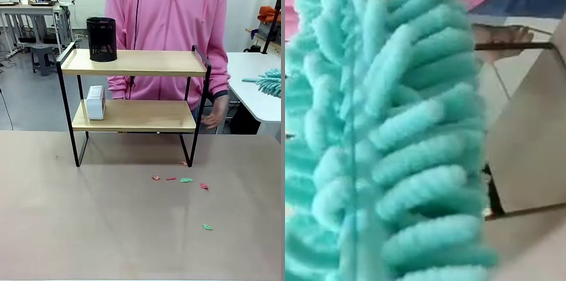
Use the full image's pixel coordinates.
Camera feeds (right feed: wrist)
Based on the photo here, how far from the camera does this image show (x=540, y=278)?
0.704m

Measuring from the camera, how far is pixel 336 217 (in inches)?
4.36

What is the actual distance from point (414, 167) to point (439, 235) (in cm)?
1.7

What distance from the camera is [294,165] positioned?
124 mm

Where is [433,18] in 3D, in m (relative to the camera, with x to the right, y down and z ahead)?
(0.003, -0.034, 0.140)

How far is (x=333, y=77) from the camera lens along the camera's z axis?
5.14 inches

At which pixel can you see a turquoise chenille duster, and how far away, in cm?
(379, 211), 11.2 cm

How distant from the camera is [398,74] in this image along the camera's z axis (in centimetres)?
12.9

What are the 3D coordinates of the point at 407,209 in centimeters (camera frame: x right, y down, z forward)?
(-0.4, 1.5, 11.3)

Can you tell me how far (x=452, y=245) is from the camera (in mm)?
111

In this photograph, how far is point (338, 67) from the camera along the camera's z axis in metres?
0.134

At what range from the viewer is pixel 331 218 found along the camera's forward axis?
0.111m
